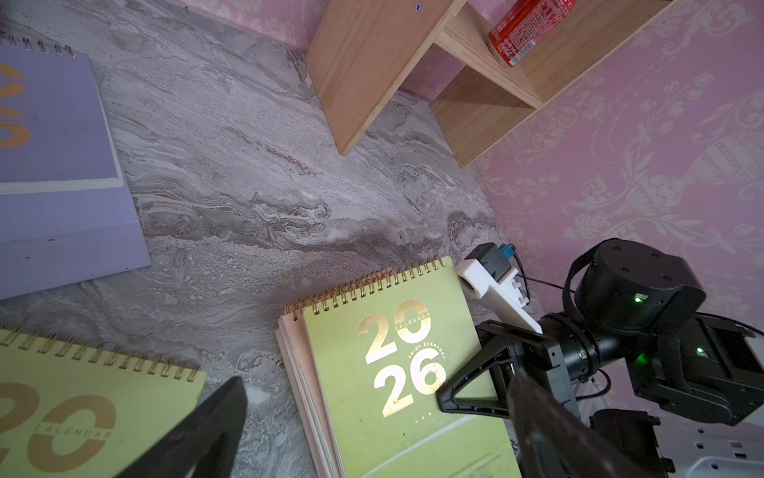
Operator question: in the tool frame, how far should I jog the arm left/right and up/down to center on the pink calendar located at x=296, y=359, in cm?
left: 7.3 centimetres and down: 10.9 centimetres
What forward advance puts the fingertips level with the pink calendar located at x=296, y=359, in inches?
4.0 inches
